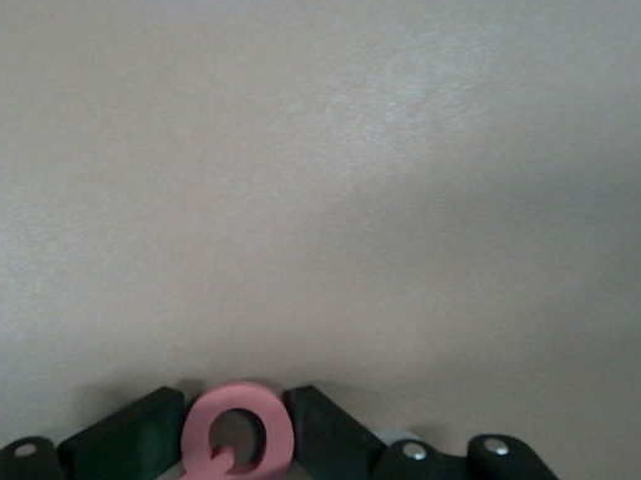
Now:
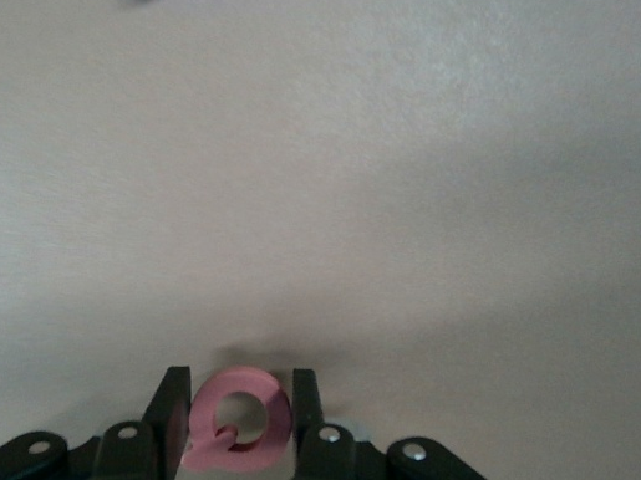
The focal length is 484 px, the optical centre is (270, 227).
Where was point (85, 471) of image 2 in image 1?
on the gripper
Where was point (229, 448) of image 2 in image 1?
moved
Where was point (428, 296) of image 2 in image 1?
[351, 288]
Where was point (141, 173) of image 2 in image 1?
[14, 154]
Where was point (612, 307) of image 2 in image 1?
[563, 294]
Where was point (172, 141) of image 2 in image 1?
[50, 116]
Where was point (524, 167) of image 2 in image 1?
[452, 135]
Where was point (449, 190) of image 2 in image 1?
[369, 164]
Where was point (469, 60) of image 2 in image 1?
[384, 19]
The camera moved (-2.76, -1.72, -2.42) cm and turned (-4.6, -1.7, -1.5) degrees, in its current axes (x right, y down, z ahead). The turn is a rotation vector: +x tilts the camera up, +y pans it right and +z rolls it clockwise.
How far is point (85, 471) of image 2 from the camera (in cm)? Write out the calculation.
In image 1: it moves with the camera, so can't triangulate
Depth by eye: about 10.8 cm
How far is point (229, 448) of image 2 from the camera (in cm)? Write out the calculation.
In image 1: it moved, so can't triangulate
Depth by eye: about 14.5 cm
